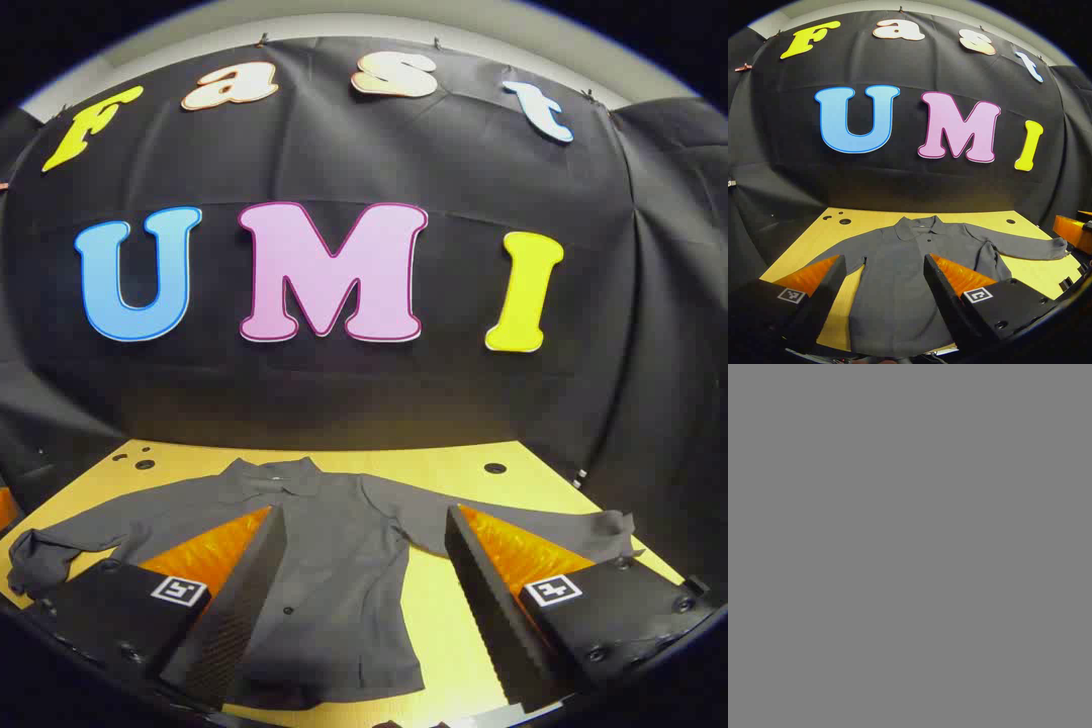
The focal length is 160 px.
**Between point (978, 157) and point (1005, 270), which is further from where the shot was taken?
[A] point (978, 157)
[B] point (1005, 270)**
[A]

**Distance of point (824, 115) relative to the dark grey long-sleeved shirt at (894, 273)?
[A] 0.660 m
[B] 0.354 m**
[A]

**What's the depth to the dark grey long-sleeved shirt at (894, 273)?
[A] 0.187 m
[B] 0.378 m
[C] 0.761 m**
[B]

**Is point (788, 237) nearer than 0.35 m to the camera or not?
[A] Yes
[B] No**
[B]

**How far away does point (843, 121) sit from the point where this was shot?
[A] 0.251 m
[B] 0.530 m
[C] 1.121 m**
[B]

